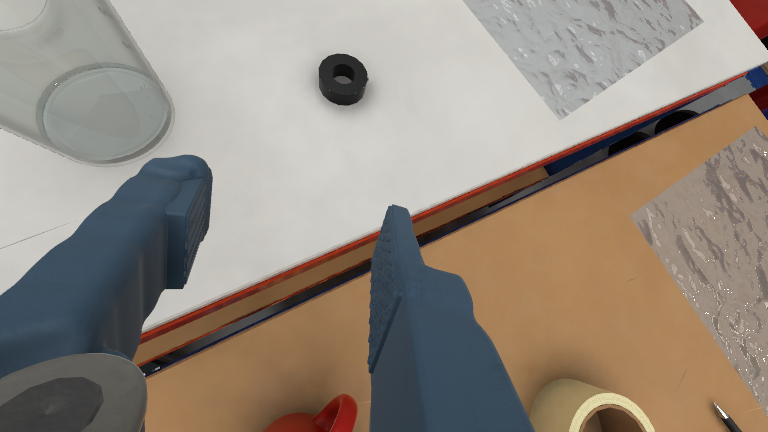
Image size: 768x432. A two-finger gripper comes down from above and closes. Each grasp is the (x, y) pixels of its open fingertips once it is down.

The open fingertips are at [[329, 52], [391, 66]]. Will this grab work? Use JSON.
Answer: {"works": false, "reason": "slips"}

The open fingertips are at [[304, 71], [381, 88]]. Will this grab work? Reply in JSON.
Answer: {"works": true}

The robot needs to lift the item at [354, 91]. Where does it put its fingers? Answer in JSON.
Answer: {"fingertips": [[309, 77], [375, 88]]}

